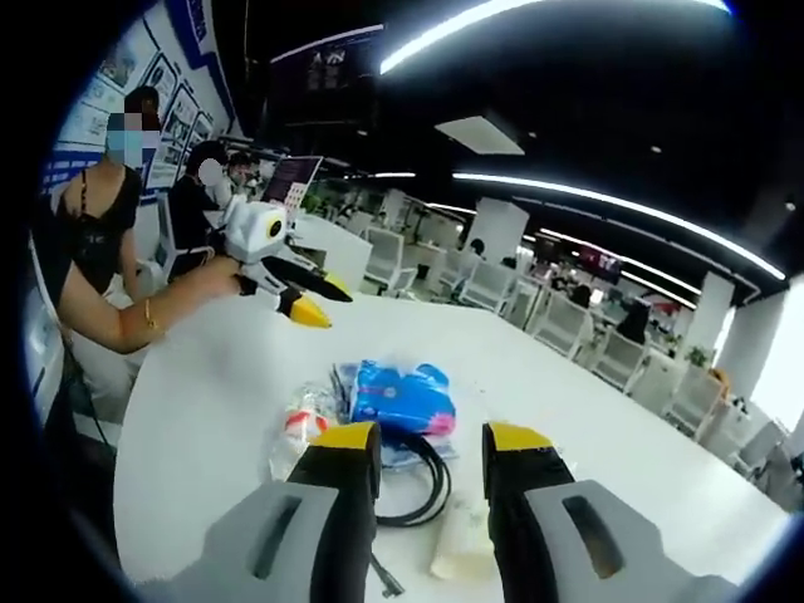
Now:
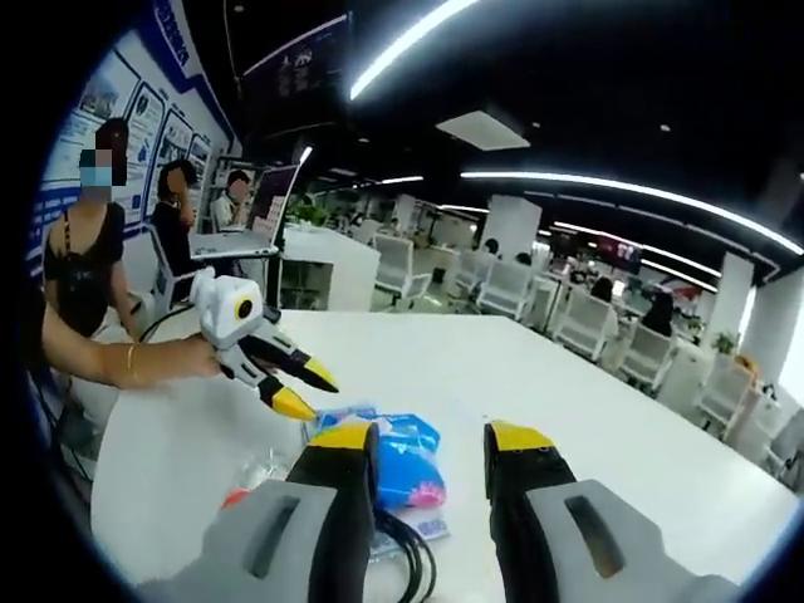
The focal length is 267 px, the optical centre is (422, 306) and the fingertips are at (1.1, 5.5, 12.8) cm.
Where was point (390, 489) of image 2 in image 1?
[409, 416]
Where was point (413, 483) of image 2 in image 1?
[430, 411]
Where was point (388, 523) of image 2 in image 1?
[413, 440]
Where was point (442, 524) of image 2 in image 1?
[452, 449]
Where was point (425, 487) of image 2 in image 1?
[439, 417]
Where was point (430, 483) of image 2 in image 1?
[443, 413]
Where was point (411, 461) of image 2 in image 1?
[429, 393]
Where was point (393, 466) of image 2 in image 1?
[415, 396]
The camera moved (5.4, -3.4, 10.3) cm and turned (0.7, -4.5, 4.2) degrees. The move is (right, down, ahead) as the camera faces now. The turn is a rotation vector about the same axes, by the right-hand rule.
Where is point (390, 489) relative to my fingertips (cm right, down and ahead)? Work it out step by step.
Same point in image 1: (409, 416)
Lens distortion: too large to triangulate
Depth: about 20.4 cm
Right of the camera: about -3.0 cm
Down from the camera: about 17.0 cm
Offset = (right, down, depth) - fingertips = (-3.0, 17.0, 20.4) - (1.1, 5.5, 12.8) = (-4.1, 11.5, 7.6) cm
Between the fingers? no
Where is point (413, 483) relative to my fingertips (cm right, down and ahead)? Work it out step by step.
Same point in image 1: (430, 411)
Lens distortion: too large to triangulate
Depth: about 20.7 cm
Right of the camera: about -0.8 cm
Down from the camera: about 16.3 cm
Offset = (right, down, depth) - fingertips = (-0.8, 16.3, 20.7) - (1.1, 5.5, 12.8) = (-1.9, 10.8, 7.9) cm
Between the fingers? no
